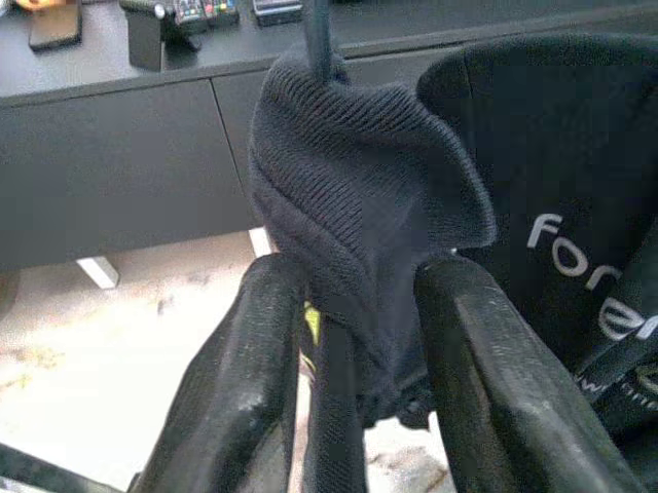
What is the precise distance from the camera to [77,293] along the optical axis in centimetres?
90.6

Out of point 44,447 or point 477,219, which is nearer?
point 477,219

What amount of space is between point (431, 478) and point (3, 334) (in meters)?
0.883

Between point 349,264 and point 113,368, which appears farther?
point 113,368

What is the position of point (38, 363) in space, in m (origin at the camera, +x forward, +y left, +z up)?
(0.814, 0.576, -0.228)

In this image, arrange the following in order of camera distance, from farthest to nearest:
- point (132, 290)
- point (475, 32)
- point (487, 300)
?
point (132, 290) > point (475, 32) > point (487, 300)

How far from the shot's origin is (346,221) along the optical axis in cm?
8.8

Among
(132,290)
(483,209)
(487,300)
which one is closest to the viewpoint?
(487,300)

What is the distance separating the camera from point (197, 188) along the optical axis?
66.2 cm

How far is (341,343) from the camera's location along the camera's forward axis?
0.098 meters

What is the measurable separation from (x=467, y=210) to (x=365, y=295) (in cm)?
3.1

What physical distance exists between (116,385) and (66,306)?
237mm

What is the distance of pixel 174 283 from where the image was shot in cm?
90.4

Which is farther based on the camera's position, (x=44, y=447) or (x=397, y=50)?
(x=44, y=447)

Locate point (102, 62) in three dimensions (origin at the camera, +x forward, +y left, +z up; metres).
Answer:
(0.531, 0.294, 0.240)

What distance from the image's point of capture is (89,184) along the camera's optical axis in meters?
0.617

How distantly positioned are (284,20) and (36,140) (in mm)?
371

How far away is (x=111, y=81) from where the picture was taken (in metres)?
0.510

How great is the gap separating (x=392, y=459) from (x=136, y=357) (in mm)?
518

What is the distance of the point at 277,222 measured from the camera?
9.4 centimetres

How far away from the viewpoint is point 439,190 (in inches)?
3.70

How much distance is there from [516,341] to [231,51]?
0.561m

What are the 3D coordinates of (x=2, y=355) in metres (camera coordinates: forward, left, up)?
(0.827, 0.657, -0.217)
